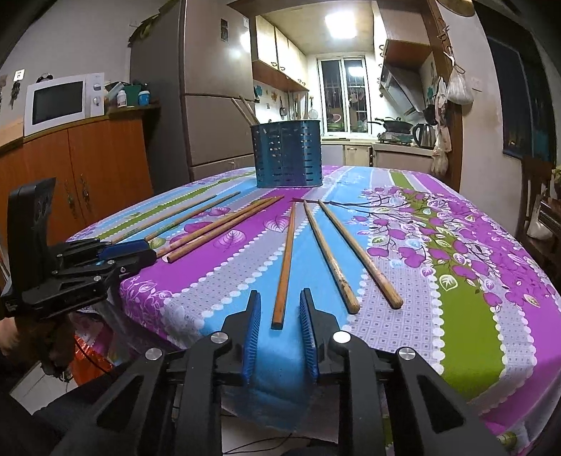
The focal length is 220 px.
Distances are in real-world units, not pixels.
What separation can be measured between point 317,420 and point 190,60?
1185 millimetres

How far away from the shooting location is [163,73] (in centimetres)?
79.1

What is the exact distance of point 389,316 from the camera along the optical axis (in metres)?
0.11

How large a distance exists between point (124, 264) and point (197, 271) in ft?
0.23

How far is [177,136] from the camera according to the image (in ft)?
2.90

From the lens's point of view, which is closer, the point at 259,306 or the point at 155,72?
the point at 259,306

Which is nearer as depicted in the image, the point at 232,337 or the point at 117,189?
the point at 232,337

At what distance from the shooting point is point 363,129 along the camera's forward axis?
10.178 feet

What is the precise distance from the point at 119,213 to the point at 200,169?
1.873ft

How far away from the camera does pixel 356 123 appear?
311.4 centimetres

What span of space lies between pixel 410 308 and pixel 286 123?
39.2 cm

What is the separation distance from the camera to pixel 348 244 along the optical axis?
0.20 metres

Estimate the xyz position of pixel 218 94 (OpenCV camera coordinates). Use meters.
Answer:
(-0.316, -0.689, 0.945)

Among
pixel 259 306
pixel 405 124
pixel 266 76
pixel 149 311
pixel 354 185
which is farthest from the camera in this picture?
pixel 266 76

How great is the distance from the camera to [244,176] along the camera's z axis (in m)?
0.67

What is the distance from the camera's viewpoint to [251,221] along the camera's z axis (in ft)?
0.91

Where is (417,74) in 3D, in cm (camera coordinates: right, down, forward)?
(135.6, -153.7, 144.8)

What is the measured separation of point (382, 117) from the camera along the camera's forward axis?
2781 mm

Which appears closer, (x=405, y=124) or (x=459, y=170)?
(x=459, y=170)

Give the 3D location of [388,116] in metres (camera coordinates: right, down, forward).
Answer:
(1.603, -1.682, 2.695)

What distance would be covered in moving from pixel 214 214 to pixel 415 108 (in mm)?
2190

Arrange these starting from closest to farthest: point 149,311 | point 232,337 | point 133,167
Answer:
point 232,337
point 149,311
point 133,167

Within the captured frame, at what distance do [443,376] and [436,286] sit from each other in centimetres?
7.5
